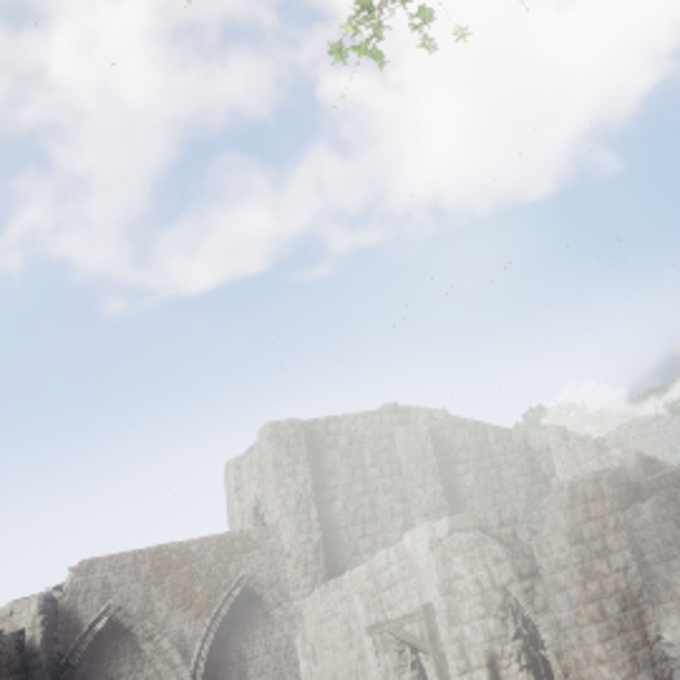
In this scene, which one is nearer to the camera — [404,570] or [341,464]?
[404,570]

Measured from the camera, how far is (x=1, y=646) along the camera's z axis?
24269mm

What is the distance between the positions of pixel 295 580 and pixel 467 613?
10.7 m

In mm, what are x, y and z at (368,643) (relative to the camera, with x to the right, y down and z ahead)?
(1177, 7984, 24059)

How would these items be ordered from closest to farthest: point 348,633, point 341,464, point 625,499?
point 348,633
point 341,464
point 625,499

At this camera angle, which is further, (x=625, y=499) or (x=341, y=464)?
(x=625, y=499)

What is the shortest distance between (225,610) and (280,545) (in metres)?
2.64

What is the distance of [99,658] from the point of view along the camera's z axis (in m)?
26.6

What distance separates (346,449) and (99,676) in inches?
403

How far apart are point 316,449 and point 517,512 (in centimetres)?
872

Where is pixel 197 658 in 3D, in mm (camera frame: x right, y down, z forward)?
(-3680, 9039, 27316)

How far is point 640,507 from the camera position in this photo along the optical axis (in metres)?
33.7

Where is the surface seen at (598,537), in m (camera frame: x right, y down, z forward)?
(5.14, 3.74, 15.82)

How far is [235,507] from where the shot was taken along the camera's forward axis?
3464 centimetres

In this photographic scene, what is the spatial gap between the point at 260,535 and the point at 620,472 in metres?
16.1

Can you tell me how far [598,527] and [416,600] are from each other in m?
7.32

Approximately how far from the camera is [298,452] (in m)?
31.1

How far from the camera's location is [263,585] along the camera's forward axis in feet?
95.0

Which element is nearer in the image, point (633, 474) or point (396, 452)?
point (396, 452)

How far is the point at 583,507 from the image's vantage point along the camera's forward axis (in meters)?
16.0

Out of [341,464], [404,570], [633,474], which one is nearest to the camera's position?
[404,570]

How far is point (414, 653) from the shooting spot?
910 inches

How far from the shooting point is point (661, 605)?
33.2m
